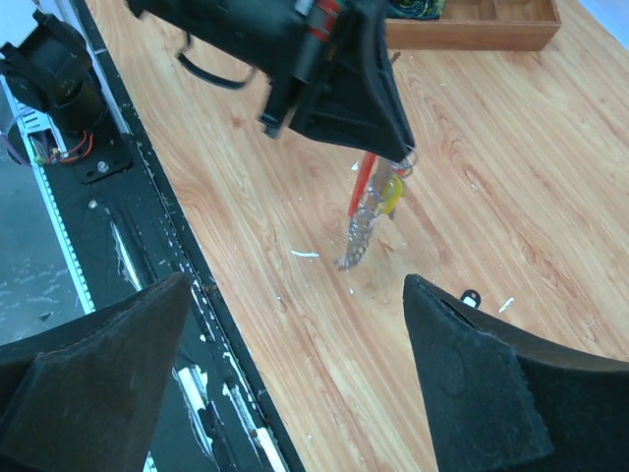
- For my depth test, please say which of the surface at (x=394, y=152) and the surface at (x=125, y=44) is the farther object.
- the surface at (x=125, y=44)
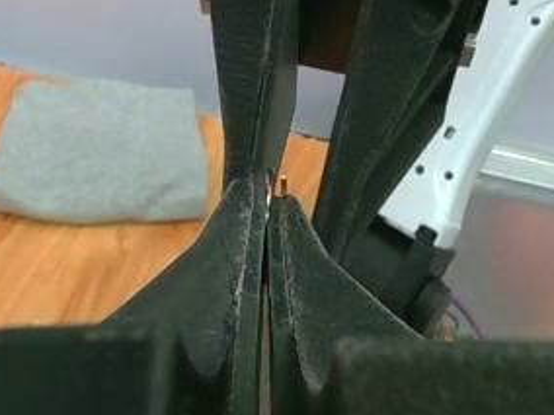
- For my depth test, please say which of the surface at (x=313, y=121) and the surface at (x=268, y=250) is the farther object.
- the surface at (x=313, y=121)
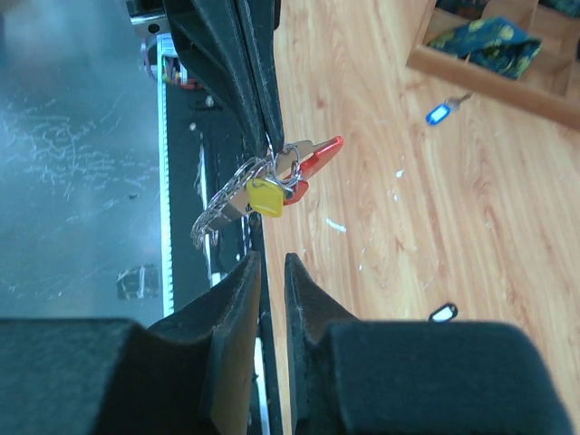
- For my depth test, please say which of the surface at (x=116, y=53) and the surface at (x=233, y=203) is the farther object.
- the surface at (x=116, y=53)
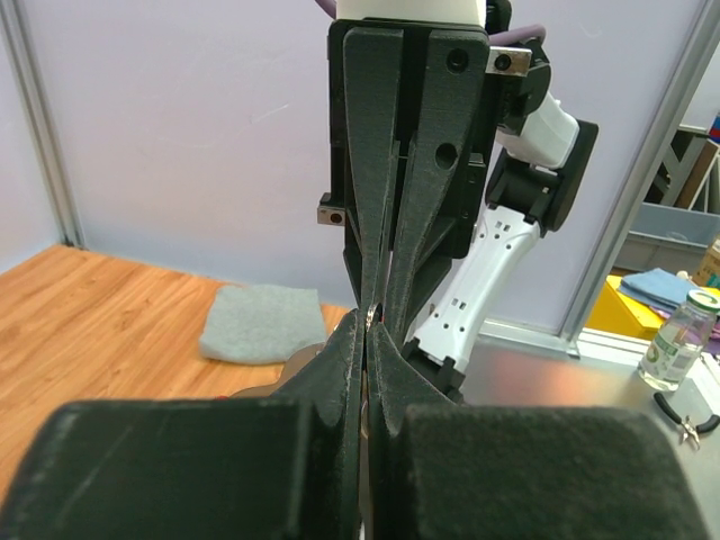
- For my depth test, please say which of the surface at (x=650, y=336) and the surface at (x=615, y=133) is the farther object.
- the surface at (x=650, y=336)
